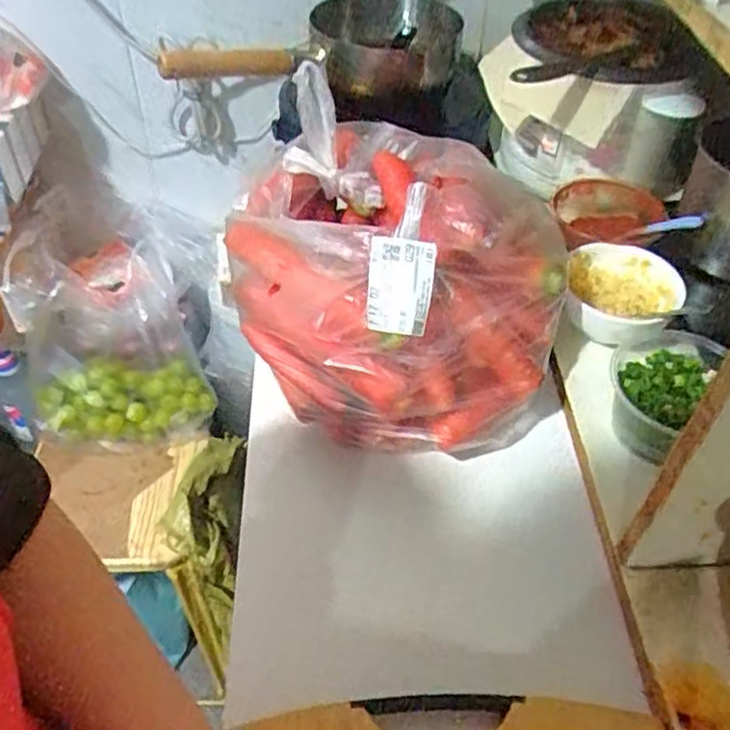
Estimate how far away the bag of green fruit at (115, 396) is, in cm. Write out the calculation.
Endpoints: (34, 401), (217, 401)
Physical span: about 28.3 cm
Span in pixels = 217 - 34 = 183 px
Focal length: about 720 px
Depth = focal length * physical span / span in pixels = 720 * 28.3 / 183 = 111.3 cm
